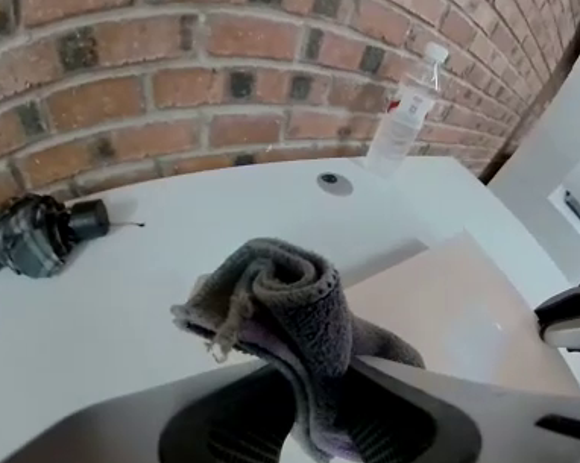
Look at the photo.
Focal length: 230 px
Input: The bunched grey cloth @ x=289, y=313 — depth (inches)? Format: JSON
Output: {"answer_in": 3.0}
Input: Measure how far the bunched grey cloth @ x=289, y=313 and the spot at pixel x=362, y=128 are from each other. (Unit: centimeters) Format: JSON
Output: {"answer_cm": 41.7}
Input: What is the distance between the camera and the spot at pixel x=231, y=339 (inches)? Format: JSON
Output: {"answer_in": 2.8}
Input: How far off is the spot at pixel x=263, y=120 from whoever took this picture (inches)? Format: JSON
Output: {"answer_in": 12.4}
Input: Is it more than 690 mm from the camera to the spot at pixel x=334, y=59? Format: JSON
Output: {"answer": false}
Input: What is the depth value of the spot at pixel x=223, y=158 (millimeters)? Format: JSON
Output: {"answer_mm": 334}
